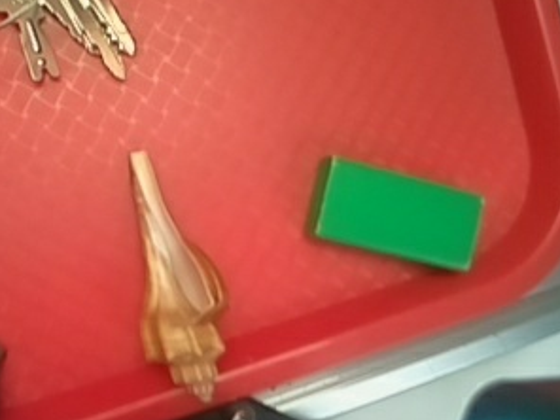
Query: Would you say the green block located at (371, 209) is wider than 3 inches? Write 1 for yes and 0 for no.
Result: 0
Query: For this image, determine the depth of the green block located at (371, 209).
Result: 8.8 inches
Query: Guess the length of the green block located at (371, 209).
Result: 2.5 inches
